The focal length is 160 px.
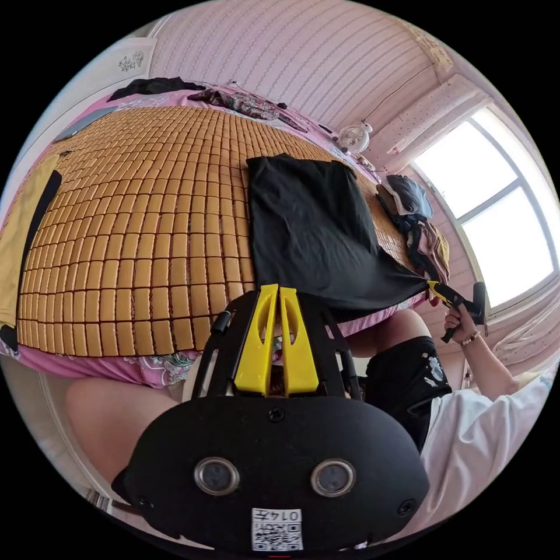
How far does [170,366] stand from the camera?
0.528 ft

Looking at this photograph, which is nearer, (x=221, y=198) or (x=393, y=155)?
(x=221, y=198)

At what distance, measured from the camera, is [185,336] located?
169mm

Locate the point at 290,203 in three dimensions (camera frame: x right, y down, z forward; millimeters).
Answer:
(15, -177, 328)

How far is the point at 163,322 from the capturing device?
0.161m

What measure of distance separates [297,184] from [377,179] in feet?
4.207

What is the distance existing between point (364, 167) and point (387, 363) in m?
1.466

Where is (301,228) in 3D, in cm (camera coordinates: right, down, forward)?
(3.7, -11.8, 32.5)

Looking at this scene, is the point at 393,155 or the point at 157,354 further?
the point at 393,155

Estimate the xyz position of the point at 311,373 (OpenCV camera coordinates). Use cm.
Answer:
(1.2, 3.8, 6.4)

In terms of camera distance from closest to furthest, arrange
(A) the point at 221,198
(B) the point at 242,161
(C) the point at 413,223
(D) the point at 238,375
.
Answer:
1. (D) the point at 238,375
2. (A) the point at 221,198
3. (B) the point at 242,161
4. (C) the point at 413,223

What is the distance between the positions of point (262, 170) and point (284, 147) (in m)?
0.318

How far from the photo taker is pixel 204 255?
213 mm

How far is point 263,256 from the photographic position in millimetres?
259

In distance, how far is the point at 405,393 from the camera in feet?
0.751

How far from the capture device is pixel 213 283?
8.16 inches

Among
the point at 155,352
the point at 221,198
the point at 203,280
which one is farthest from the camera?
the point at 221,198

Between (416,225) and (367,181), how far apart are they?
0.432 m

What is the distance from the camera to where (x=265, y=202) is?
0.294 meters

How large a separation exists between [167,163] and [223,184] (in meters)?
0.138

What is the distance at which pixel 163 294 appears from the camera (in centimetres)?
17.1

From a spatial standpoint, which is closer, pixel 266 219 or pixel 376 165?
pixel 266 219

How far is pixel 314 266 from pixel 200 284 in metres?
0.202
